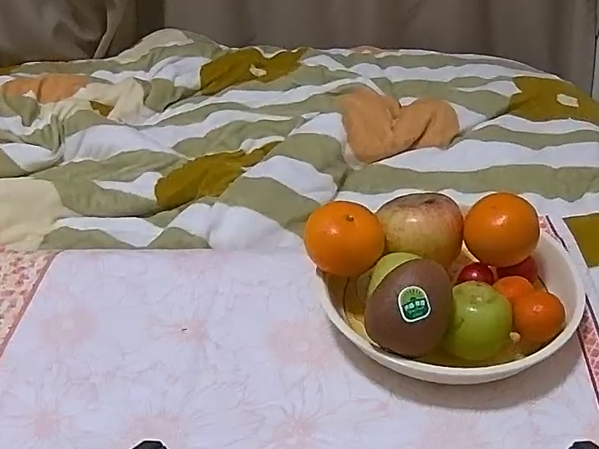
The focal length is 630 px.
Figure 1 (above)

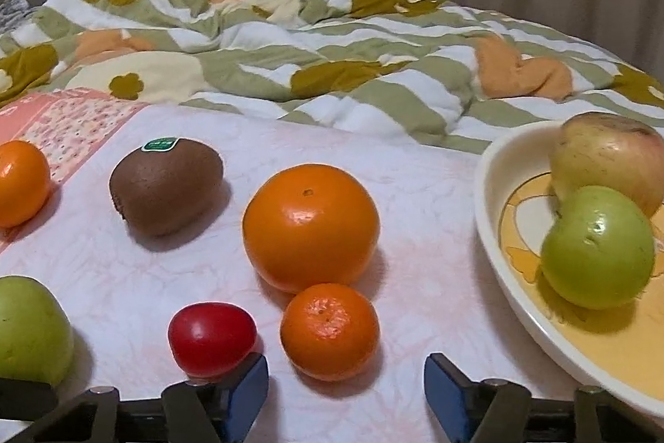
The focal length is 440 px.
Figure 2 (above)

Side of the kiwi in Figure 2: left.
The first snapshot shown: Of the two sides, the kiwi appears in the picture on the right.
